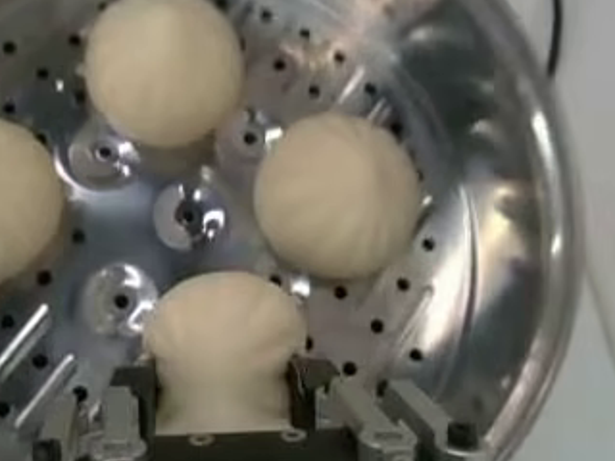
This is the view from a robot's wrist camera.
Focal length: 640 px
**How far is the spot at 170,29 from where the picture was taken in cm? Tell me briefly.**
Somewhere near 26.6 centimeters.

**Please report the distance between the lens and the spot at 498,221. I need it in cm. Tell me briefly.**
Roughly 30.1 centimeters.

**What distance separates the spot at 412,365 from the spot at 487,419 in cm? Answer in a sentence.**
That's roughly 5.8 centimeters.

**At what distance from the camera does the spot at 300,250 appear in cm? Tell me briefly.**
About 27.6 centimeters.

**Going by depth from the camera, is the spot at 412,365 the nearer one relative to the spot at 487,419? True or false?**
false

**Please give distance of the spot at 481,458 from the spot at 300,250. I need it in cm. Tell me briefly.**
Estimated: 13.4 centimeters.

